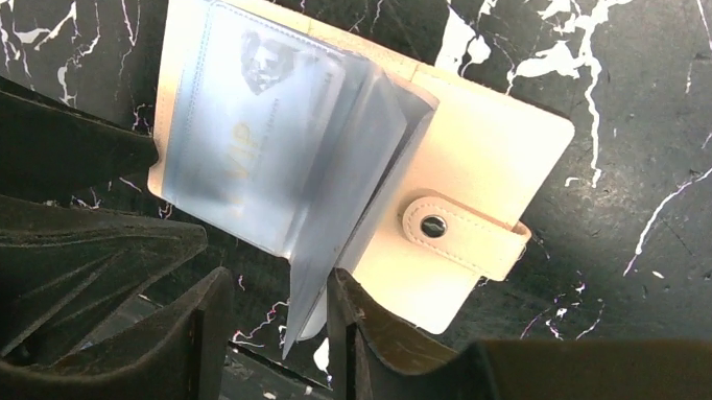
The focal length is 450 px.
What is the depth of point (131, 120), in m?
0.22
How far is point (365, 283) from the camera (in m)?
0.20
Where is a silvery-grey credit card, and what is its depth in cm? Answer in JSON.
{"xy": [264, 74], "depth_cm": 17.4}
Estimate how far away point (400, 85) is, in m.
0.16
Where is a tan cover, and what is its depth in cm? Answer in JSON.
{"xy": [494, 141], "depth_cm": 16.1}
